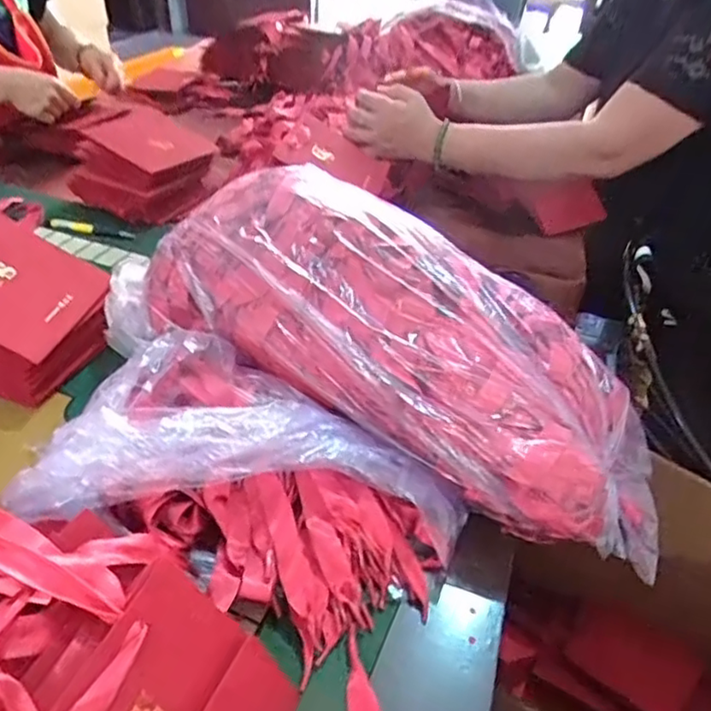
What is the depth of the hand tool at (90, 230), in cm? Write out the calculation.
Opposite edges: (46, 222), (135, 237)
True size parallel to the image plane ≈ 12.1 cm
Size in pixels = sqrt((135 - 46)^2 + (237 - 222)^2) = 90 px
Focal length ≈ 620 px
Distance from the camera = focal length * true size / size in pixels = 620 * 12.1 / 90 = 83.4 cm
